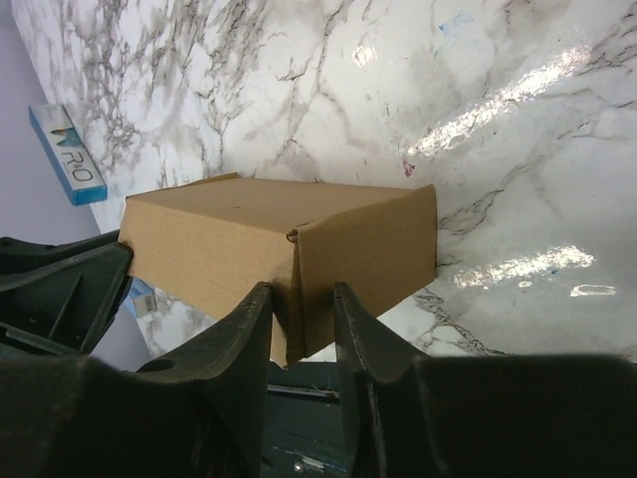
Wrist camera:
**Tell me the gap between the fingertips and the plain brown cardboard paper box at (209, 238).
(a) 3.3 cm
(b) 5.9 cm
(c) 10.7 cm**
b

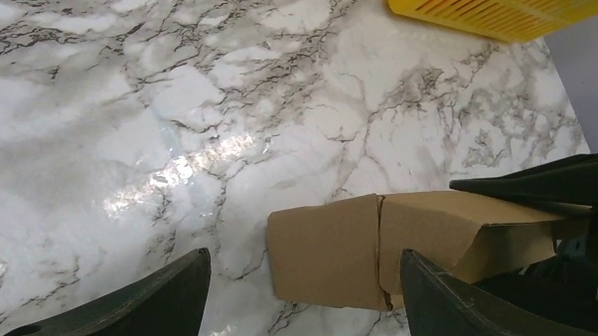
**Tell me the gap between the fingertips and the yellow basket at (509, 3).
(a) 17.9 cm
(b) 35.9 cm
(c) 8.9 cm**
b

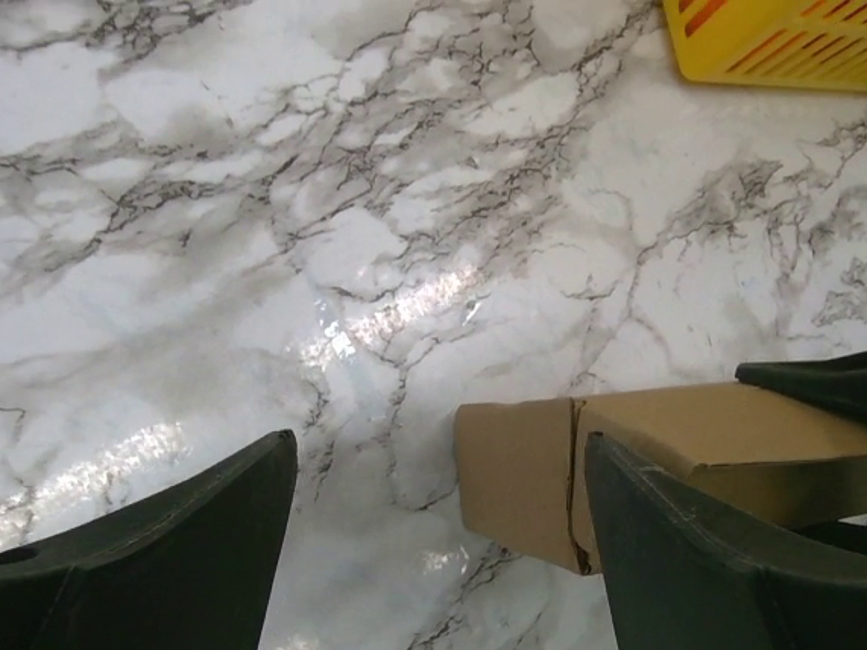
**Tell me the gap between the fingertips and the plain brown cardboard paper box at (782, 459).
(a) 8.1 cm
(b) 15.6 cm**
a

